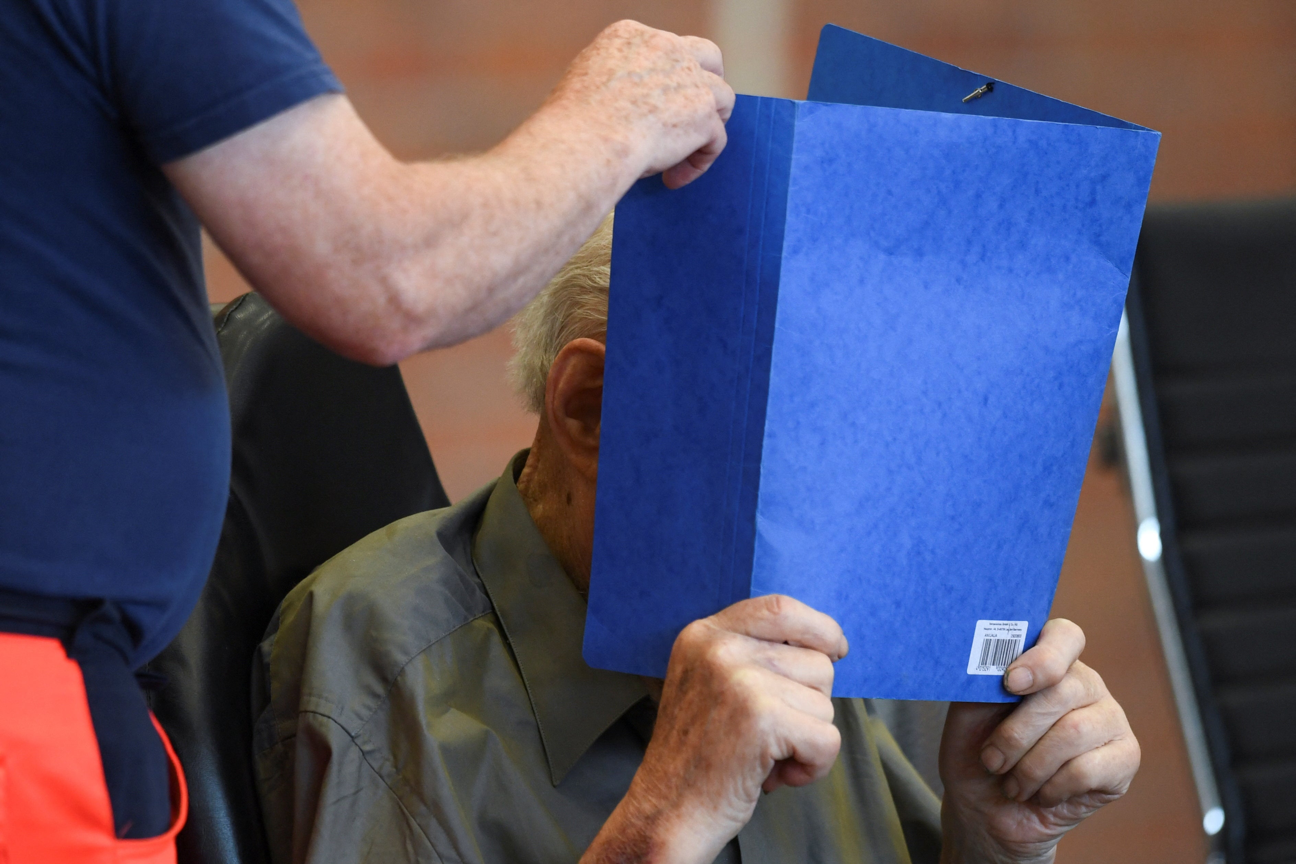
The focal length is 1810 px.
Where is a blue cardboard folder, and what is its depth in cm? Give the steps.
Location: (865, 368)
Endpoints: (662, 674), (999, 83)
Apparent size = √((999 - 662)² + (674 - 83)²) = 680 px
Physical size ≈ 37.0 cm
Distance from the camera = focal length × physical size / apparent size = 1810 × 37.0 / 680 = 98.5 cm
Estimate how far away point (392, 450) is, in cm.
145.4
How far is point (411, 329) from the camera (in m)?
0.844
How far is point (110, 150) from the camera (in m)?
0.831
